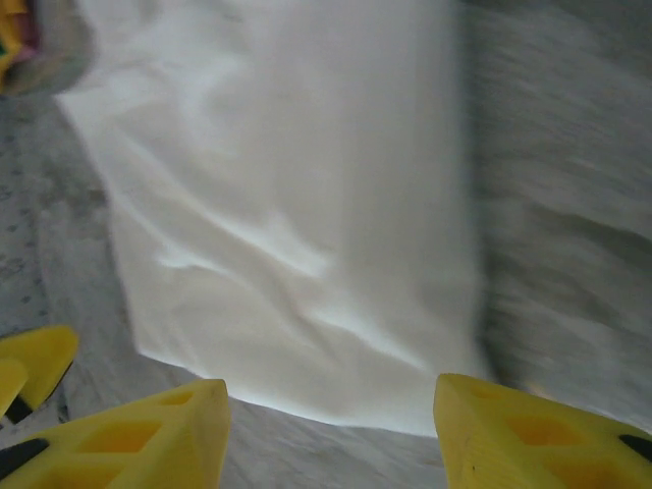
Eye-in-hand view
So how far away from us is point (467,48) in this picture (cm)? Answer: I'd estimate 12.1cm.
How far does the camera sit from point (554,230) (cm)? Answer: The camera is 11.2cm from point (554,230).
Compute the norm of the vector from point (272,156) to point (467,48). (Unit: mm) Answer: About 88mm.
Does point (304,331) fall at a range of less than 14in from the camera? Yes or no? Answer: yes
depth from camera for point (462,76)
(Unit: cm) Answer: Somewhere near 12.3cm.
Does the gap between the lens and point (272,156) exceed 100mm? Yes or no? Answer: yes
